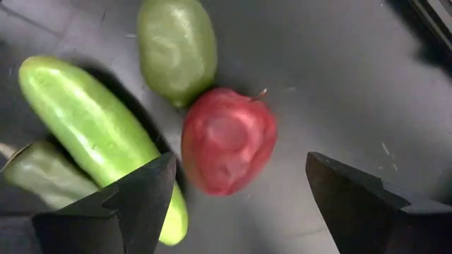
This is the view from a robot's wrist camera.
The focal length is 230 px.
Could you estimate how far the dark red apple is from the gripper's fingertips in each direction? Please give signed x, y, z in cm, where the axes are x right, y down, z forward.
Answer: (-0.9, -0.9, 4.2)
